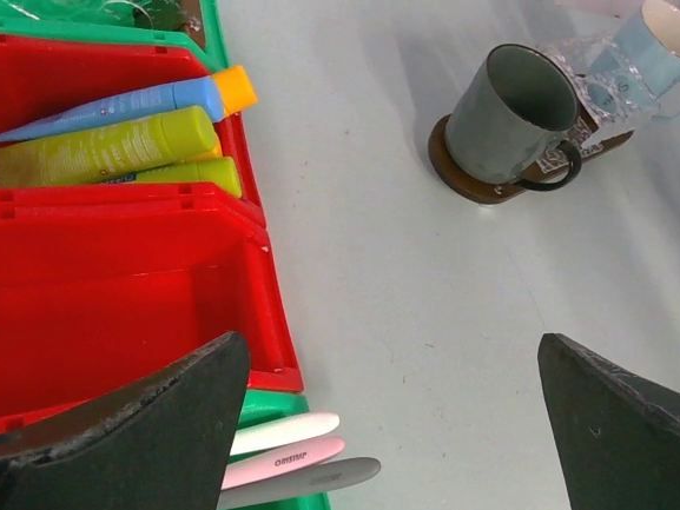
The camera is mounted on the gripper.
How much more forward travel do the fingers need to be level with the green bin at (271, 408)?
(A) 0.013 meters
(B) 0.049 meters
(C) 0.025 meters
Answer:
(B)
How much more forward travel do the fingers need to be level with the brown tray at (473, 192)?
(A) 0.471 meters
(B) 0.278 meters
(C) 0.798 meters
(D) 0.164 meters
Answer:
(B)
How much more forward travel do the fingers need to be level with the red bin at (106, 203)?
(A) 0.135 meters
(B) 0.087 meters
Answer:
(A)
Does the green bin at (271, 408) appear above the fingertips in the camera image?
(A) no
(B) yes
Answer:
(A)
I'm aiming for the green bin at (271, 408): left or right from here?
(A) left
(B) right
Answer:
(A)
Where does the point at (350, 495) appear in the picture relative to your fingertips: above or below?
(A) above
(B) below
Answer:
(B)
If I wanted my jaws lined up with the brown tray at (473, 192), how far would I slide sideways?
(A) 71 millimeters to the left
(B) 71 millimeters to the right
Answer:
(B)
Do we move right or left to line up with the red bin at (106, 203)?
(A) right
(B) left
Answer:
(B)
